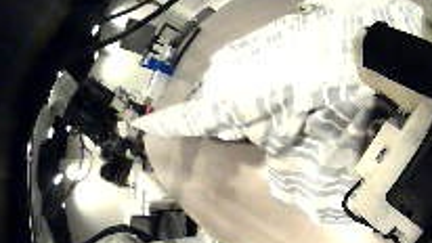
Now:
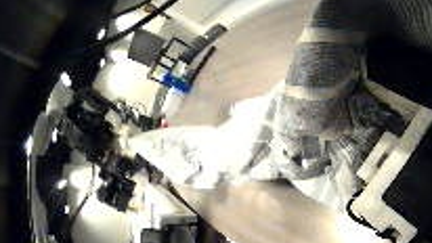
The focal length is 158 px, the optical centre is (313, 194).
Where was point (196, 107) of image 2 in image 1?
[177, 89]
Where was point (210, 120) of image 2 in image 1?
[185, 99]
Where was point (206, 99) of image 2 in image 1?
[185, 79]
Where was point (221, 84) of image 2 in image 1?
[199, 63]
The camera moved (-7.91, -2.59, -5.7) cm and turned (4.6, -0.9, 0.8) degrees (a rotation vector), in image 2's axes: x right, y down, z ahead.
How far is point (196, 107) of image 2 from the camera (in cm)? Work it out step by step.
In image 1: (177, 89)
Lens distortion: too large to triangulate
Depth by eye ≈ 65.6 cm
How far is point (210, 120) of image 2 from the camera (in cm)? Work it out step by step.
In image 1: (185, 99)
Lens distortion: too large to triangulate
Depth by eye ≈ 55.2 cm
